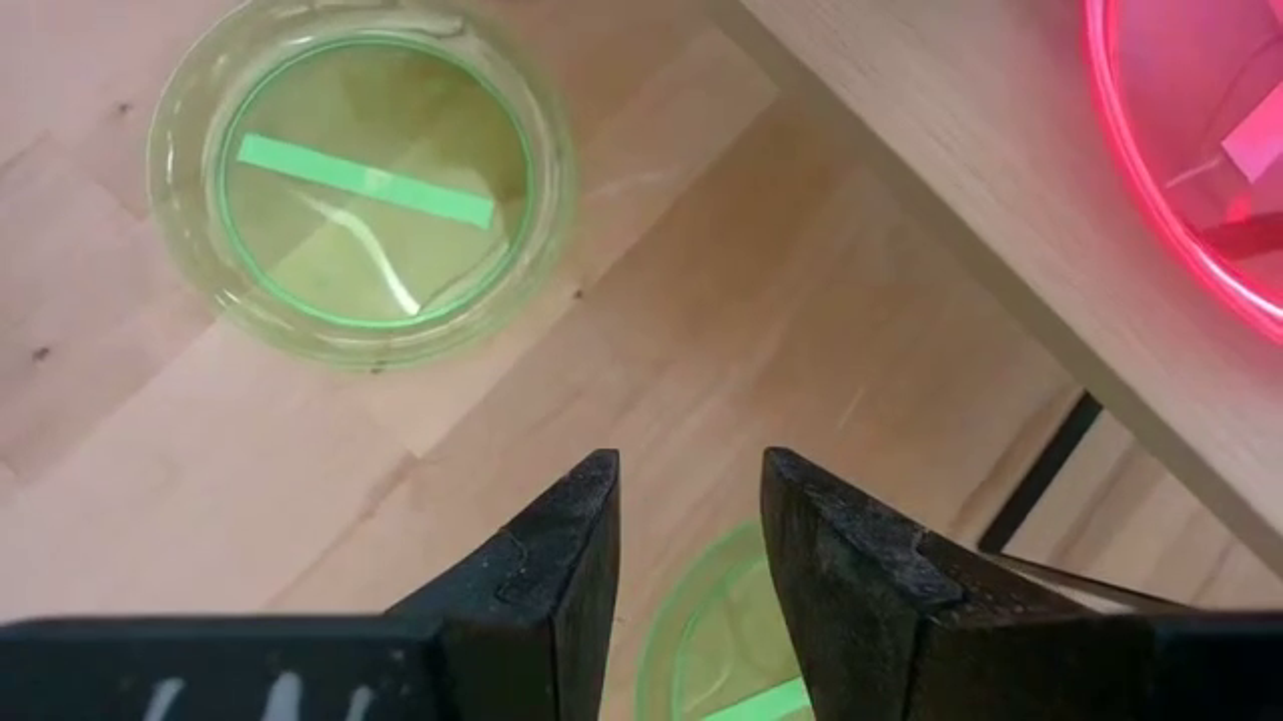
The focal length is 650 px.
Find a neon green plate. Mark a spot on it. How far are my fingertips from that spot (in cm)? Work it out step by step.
Where the fingertips would meet: at (707, 480), depth ≈ 11.0 cm
Neon green plate: at (363, 157), depth ≈ 26.1 cm
Forward = object depth - fingertip depth = 26.1 - 11.0 = 15.1 cm
Right of the fingertips ≈ -12.4 cm
Down from the fingertips ≈ -10.4 cm
Distance = √(forward² + right² + down²) = √(15.1² + (-12.4)² + (-10.4)²) = 22.1 cm
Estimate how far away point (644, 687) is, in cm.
26.1
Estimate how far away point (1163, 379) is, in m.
0.15
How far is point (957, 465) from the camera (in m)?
0.29
